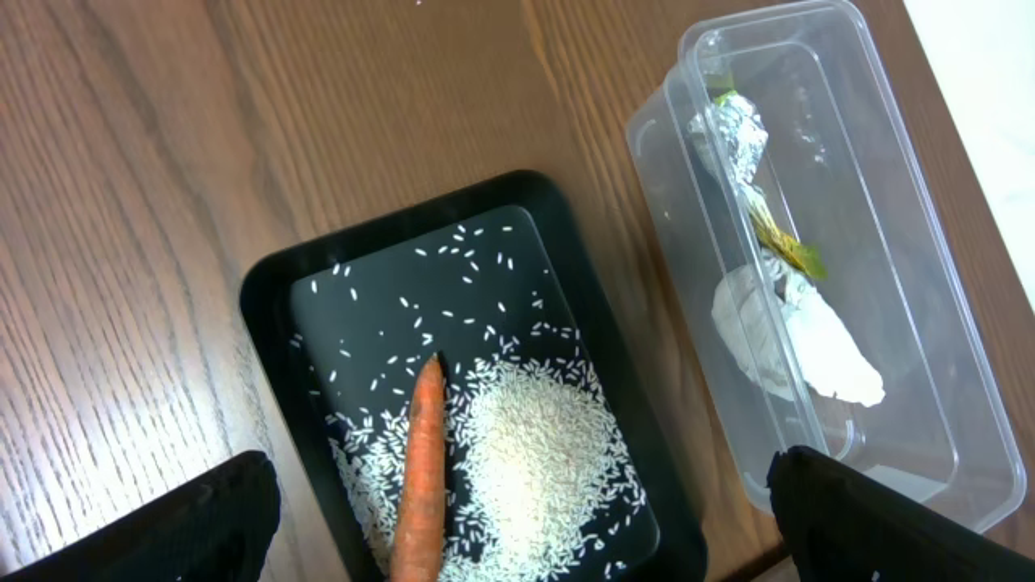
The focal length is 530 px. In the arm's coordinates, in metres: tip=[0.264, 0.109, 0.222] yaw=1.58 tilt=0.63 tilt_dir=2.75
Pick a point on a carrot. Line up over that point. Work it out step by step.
Carrot: pixel (422, 508)
Where the gripper would land: (413, 392)
Error right in the picture ≈ 0.006 m
Error up in the picture ≈ -0.062 m
Picture right, in the arm's axes = (cos(yaw), sin(yaw)) = (cos(1.58), sin(1.58)) = (-0.009, 1.000)
Picture up, in the arm's axes = (-sin(yaw), cos(yaw)) = (-1.000, -0.009)
Move = error right × picture right + error up × picture up = 0.006 × (-0.009, 1.000) + (-0.062) × (-1.000, -0.009) = (0.062, 0.007) m
New position = tip + move = (0.264, 0.109) + (0.062, 0.007) = (0.326, 0.116) m
Length of the move = √(0.062² + 0.007²) = 0.062 m
Lined up before moving (within 0.02 m)? 0.062 ≥ 0.02, so no
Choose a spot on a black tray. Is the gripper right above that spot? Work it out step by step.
Black tray: pixel (364, 325)
Where the gripper would land: (413, 392)
Error right in the picture ≈ -0.029 m
Error up in the picture ≈ 0.038 m
Picture right, in the arm's axes = (cos(yaw), sin(yaw)) = (cos(1.58), sin(1.58)) = (-0.009, 1.000)
Picture up, in the arm's axes = (-sin(yaw), cos(yaw)) = (-1.000, -0.009)
Move = error right × picture right + error up × picture up = -0.029 × (-0.009, 1.000) + 0.038 × (-1.000, -0.009) = (-0.038, -0.029) m
New position = tip + move = (0.264, 0.109) + (-0.038, -0.029) = (0.226, 0.080) m
Length of the move = √((-0.038)² + (-0.029)²) = 0.048 m
Lined up (within 0.02 m)? 0.048 ≥ 0.02, so no
